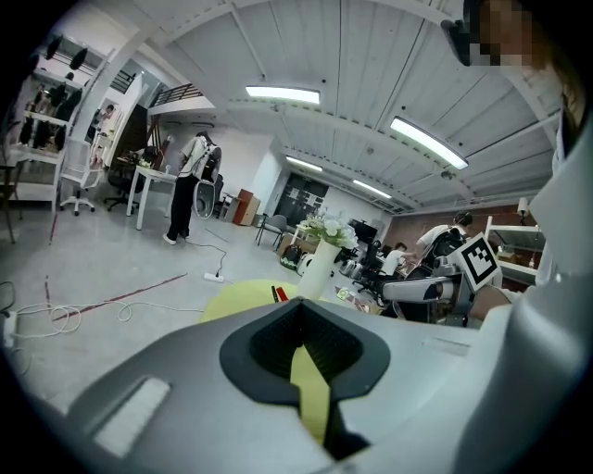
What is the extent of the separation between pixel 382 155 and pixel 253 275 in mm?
3420

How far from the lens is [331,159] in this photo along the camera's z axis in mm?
3858

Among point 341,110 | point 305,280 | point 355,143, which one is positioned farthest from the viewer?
point 355,143

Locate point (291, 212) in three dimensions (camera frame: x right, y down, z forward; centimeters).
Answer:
(-22.6, -76.5, 481.8)

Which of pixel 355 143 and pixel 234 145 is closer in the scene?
pixel 355 143

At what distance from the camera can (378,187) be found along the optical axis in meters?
3.87

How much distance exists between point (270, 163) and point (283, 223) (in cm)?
234.3

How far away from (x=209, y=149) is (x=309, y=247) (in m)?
2.20

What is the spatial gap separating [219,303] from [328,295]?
197.1 cm

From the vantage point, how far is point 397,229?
4.33 m

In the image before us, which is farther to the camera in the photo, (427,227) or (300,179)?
(300,179)

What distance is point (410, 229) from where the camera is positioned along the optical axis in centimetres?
378.1

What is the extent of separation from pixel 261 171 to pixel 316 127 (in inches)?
77.97

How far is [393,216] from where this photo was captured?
4.57m

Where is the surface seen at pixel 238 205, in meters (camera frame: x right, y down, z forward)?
(-1.646, -0.816, 3.671)

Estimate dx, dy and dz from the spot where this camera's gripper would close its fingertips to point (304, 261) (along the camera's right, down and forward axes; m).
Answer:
(0.100, 0.402, 2.194)

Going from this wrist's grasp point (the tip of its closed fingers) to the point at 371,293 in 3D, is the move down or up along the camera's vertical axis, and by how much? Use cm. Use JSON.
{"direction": "down", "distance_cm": 129.8}

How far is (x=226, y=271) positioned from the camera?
152.2cm

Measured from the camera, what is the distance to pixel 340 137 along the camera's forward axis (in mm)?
2636

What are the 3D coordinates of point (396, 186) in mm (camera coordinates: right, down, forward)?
(2899, -1416, 3523)

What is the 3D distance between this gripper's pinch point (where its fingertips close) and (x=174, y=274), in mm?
1514

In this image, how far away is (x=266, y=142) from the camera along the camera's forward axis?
3558 millimetres

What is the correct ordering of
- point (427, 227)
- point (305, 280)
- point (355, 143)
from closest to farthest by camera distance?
1. point (305, 280)
2. point (355, 143)
3. point (427, 227)

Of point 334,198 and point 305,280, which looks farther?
point 334,198

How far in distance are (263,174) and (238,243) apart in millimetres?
2434

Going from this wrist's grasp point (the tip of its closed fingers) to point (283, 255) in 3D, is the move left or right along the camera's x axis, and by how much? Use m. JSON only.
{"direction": "left", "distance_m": 0.272}

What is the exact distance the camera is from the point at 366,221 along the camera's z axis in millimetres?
4577
